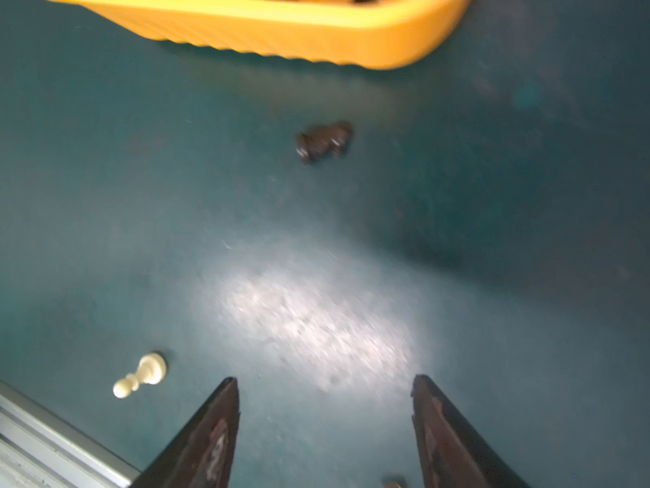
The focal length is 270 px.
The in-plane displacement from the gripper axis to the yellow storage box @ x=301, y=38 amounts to 0.8 centimeters left and 10.9 centimeters up.
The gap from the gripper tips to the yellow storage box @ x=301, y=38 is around 14.1 centimeters.
